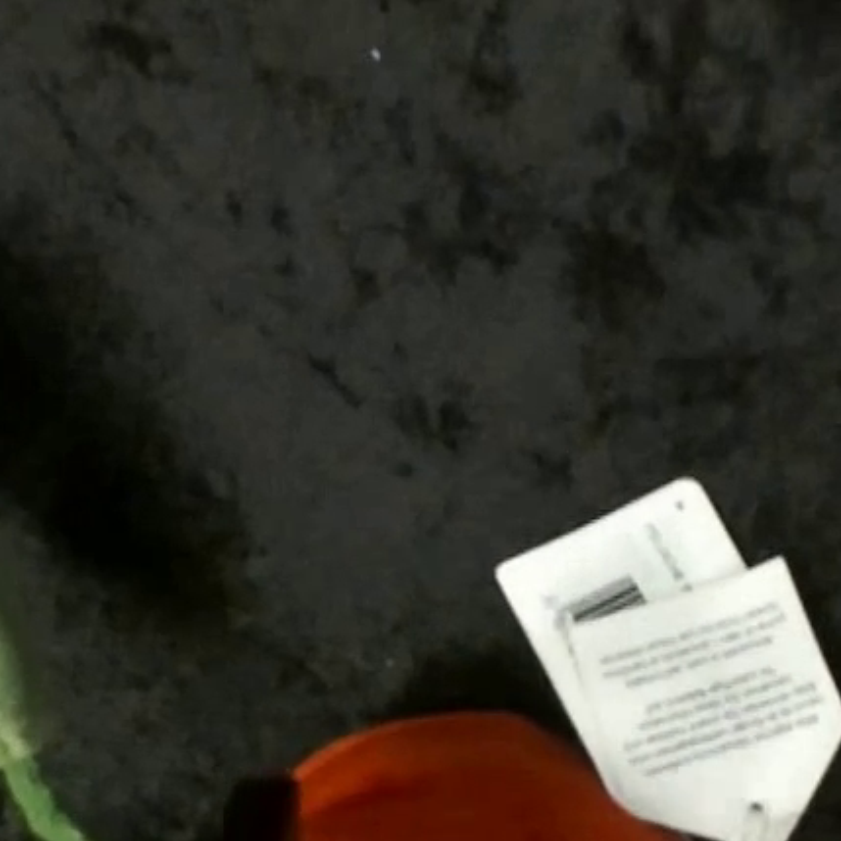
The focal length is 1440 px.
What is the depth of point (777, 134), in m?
0.189
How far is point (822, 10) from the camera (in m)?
0.181
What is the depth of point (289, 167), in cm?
20.5
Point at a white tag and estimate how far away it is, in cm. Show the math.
Position in the image: (712, 720)
Endpoints: (599, 764), (834, 688)
Span in pixels = sqrt((834 - 599)^2 + (764 - 688)^2) = 247 px
Real span ≈ 3.5 cm
Distance = focal length * real span / span in pixels = 1440 * 3.5 / 247 = 20.4 cm
